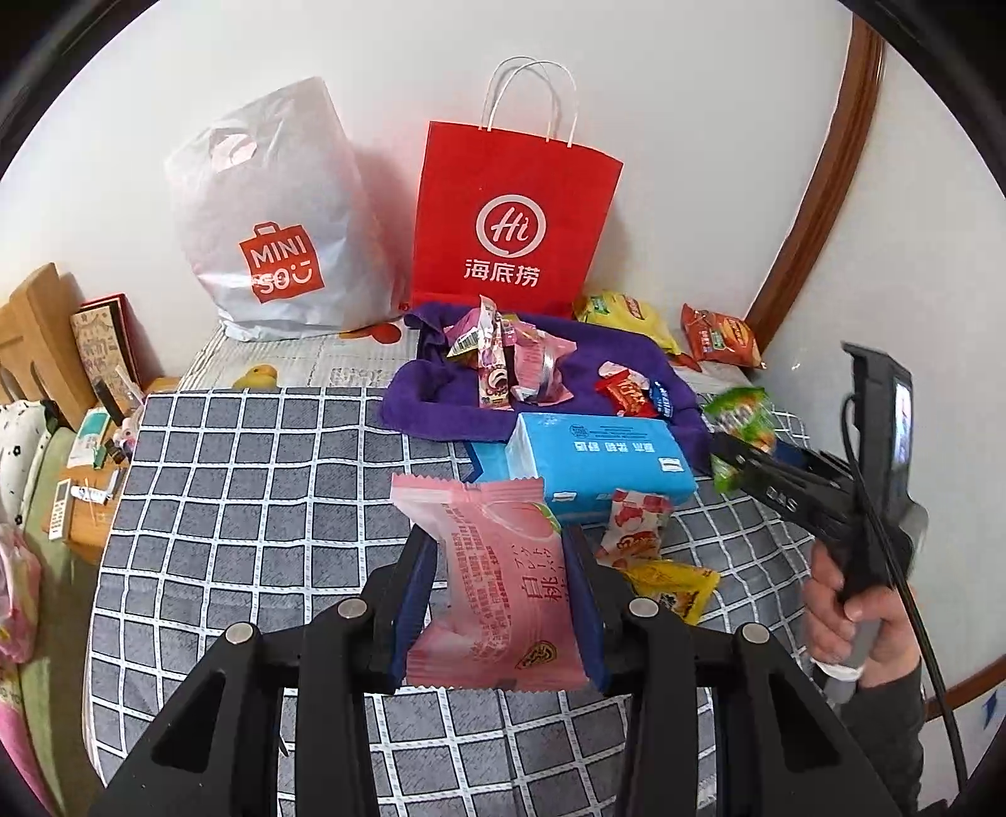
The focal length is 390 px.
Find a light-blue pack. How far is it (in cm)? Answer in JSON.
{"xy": [585, 455], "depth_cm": 30.6}
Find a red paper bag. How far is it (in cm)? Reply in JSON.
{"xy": [511, 213], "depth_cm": 40.4}
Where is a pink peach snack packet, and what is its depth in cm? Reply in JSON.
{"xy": [504, 633], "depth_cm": 9.0}
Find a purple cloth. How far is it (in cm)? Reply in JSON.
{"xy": [410, 410], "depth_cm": 34.5}
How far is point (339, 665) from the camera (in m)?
0.057
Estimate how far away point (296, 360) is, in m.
0.409
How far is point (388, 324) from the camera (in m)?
0.492
